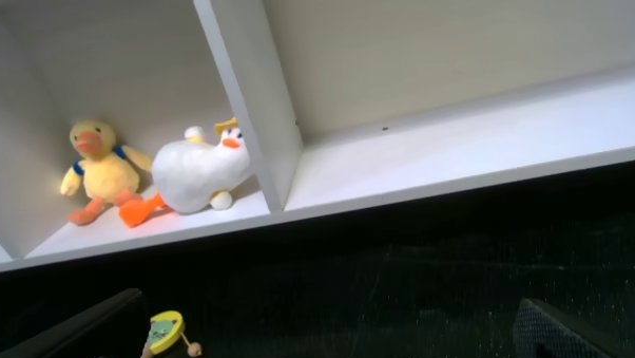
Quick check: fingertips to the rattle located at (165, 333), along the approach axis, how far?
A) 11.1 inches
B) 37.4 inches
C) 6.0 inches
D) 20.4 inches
C) 6.0 inches
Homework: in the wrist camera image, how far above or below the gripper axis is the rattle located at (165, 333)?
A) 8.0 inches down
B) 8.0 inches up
A) 8.0 inches down
